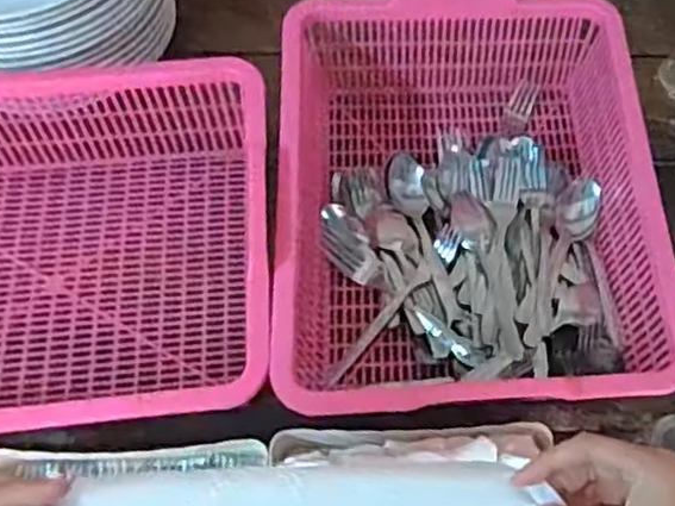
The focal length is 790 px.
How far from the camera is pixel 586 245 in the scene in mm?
688

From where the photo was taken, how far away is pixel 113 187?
77.5 centimetres

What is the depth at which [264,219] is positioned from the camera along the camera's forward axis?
0.615 meters

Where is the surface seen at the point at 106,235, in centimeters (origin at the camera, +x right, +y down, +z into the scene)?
(-20.4, -1.7, 75.3)

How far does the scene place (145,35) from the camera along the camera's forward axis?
0.780m

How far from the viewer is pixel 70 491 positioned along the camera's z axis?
0.376 m

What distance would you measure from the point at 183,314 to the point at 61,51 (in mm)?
266

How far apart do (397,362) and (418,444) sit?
9.5 cm

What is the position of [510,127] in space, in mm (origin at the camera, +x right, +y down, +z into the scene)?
(172, -124, 760)

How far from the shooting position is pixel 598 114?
0.713m

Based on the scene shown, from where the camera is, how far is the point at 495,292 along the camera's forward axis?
66.6 centimetres

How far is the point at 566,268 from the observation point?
68.4 cm

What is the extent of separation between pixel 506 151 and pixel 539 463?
37.0 centimetres

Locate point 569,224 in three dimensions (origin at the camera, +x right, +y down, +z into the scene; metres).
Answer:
(0.210, -0.026, 0.686)

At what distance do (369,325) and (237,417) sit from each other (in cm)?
14.7

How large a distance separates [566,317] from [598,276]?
0.053 m

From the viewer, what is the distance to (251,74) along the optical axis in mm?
691

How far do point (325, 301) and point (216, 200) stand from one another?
15.0 centimetres
